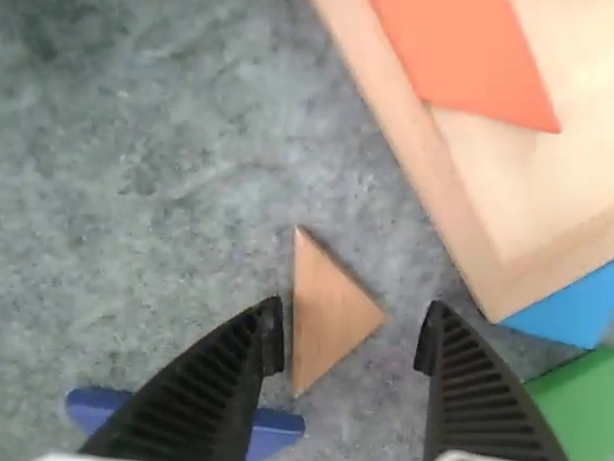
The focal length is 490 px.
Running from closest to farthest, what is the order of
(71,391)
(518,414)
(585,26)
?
(518,414) → (585,26) → (71,391)

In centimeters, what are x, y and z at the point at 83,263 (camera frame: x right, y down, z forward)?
(-5.5, 0.8, 12.1)

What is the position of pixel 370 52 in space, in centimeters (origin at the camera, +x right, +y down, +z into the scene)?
(1.4, -3.9, 10.6)

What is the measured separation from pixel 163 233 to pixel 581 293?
110 millimetres

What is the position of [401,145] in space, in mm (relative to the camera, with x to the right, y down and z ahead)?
(22, -20, 113)

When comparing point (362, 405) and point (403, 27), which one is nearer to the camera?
point (403, 27)

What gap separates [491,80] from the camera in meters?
0.109

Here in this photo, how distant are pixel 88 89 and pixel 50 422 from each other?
9.1 centimetres

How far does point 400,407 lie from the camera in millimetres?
147

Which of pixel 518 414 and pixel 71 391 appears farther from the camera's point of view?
pixel 71 391

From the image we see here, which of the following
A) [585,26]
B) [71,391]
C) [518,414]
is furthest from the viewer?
[71,391]

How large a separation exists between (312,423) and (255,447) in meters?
0.018

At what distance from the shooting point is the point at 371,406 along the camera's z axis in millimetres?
146

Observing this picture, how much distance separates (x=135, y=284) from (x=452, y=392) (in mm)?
80

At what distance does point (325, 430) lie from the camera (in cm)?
14.6

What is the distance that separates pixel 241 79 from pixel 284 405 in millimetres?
90

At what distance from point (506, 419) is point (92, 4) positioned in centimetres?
11.5

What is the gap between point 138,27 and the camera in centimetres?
10.4

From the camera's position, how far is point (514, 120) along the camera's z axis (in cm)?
11.2

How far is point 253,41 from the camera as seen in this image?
10.8 centimetres

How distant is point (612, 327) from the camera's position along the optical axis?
146 millimetres

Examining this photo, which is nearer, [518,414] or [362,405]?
[518,414]

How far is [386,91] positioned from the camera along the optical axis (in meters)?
0.109
